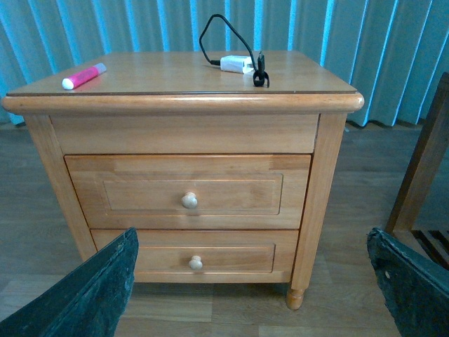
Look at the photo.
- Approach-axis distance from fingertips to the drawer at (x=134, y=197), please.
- Roughly 30cm
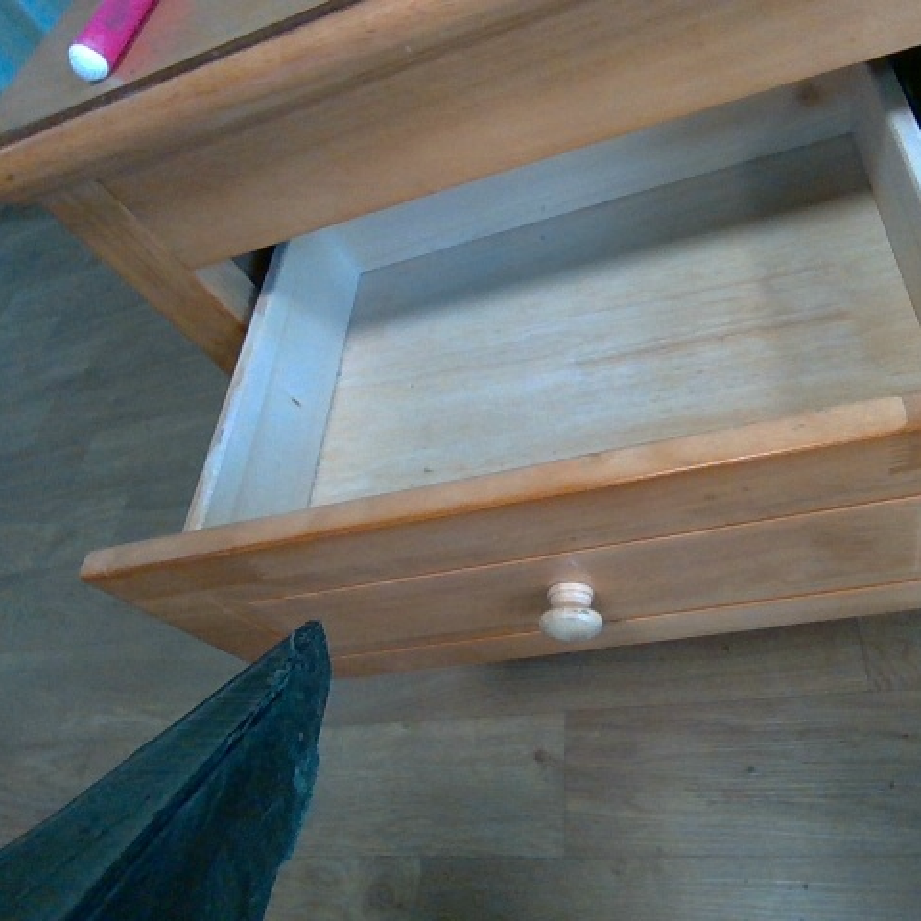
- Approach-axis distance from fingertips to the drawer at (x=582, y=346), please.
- Roughly 33cm
